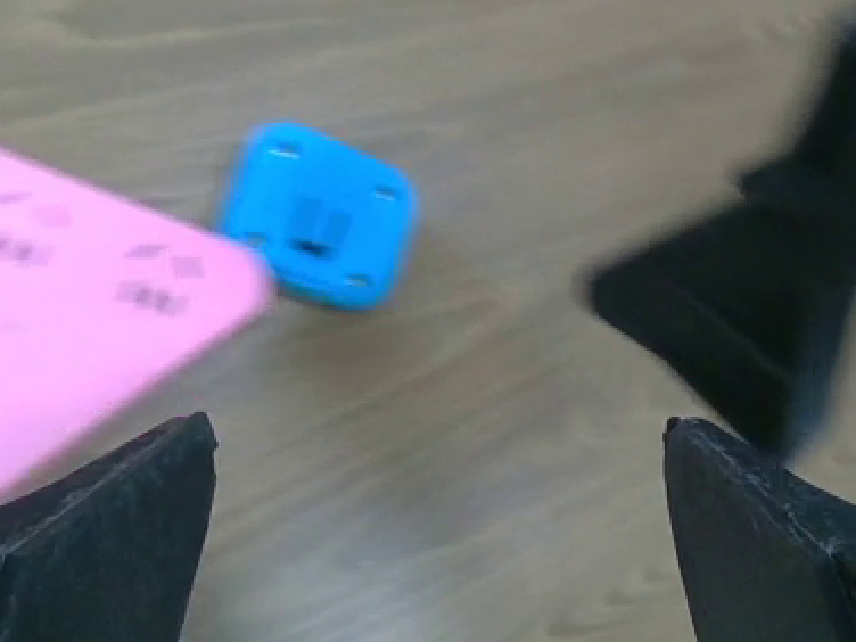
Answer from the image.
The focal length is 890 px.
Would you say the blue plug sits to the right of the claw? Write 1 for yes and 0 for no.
0

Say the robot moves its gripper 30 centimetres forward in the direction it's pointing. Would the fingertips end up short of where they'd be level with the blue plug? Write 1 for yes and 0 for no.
0

